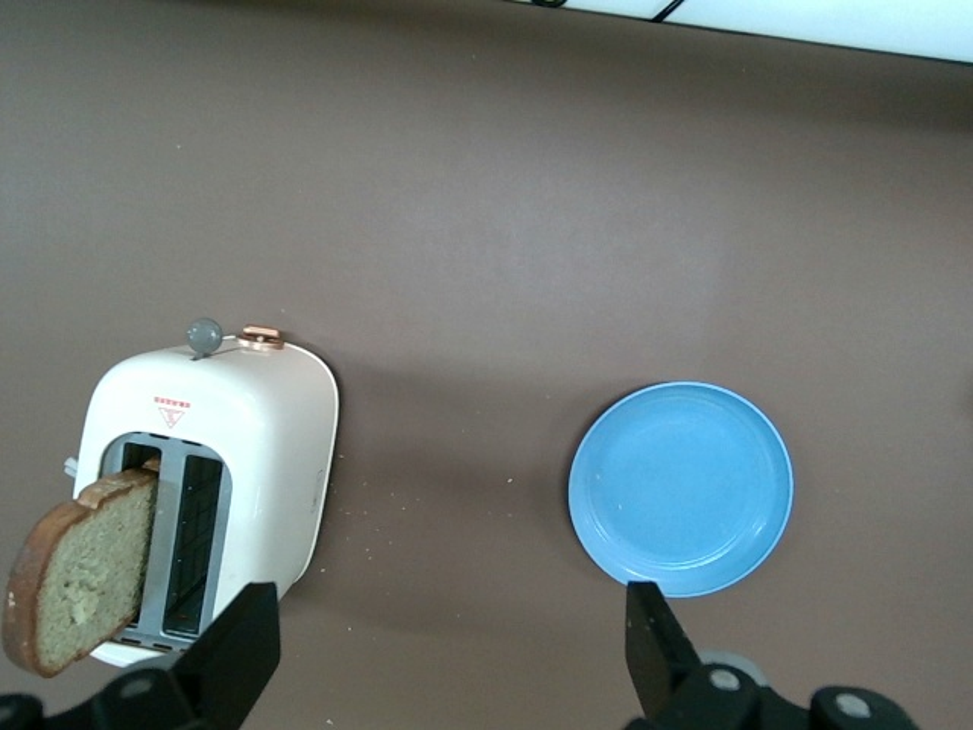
Turning the photo upside down by flipping it top to bottom, on which side would the toaster appear, left or right?

left

Which way should a virtual pan shift the view, left or right, so that the toaster drifts toward the edge?

right

Were the photo reflected across its vertical midline, where would the plate at (680, 485) end up, left or right?

left

